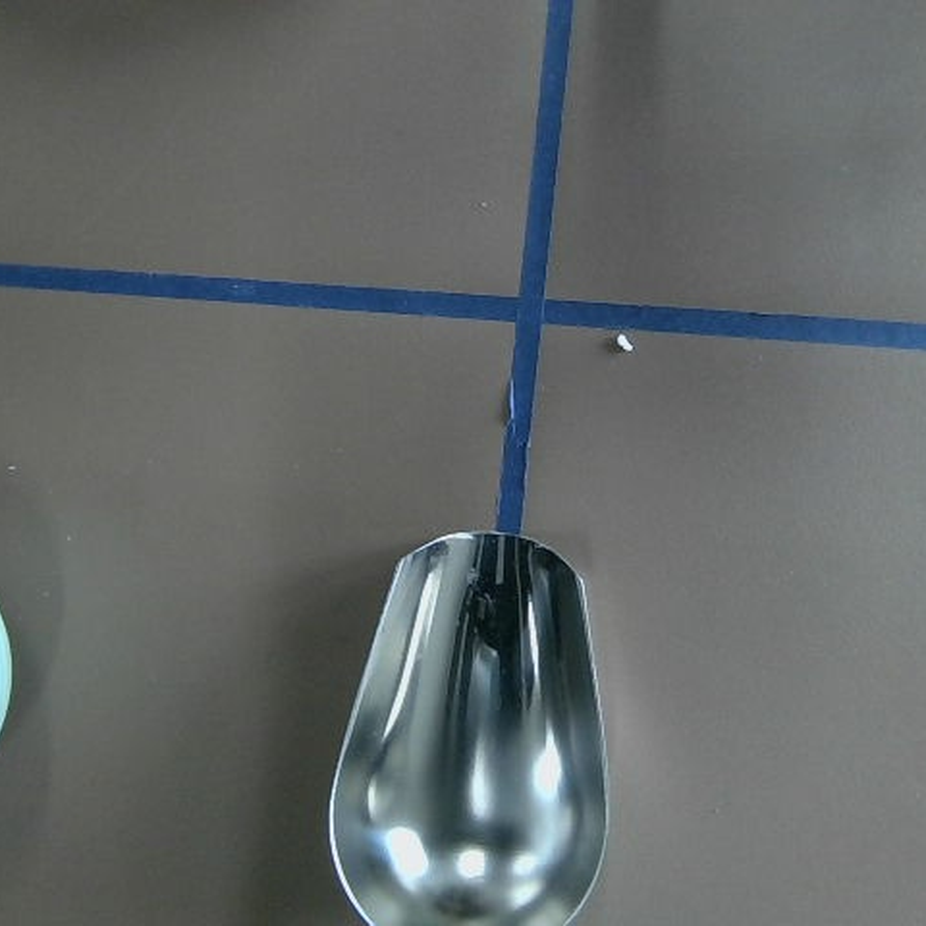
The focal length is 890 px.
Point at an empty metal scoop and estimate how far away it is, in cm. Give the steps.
Pixel: (473, 761)
Endpoints: (348, 729), (602, 729)
Span in the image = 602 - 348 = 254 px
Physical span ≈ 9.3 cm
Distance = focal length * physical span / span in the image = 890 * 9.3 / 254 = 32.6 cm
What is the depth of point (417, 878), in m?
0.32
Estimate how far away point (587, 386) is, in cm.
35.3
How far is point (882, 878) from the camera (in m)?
0.33
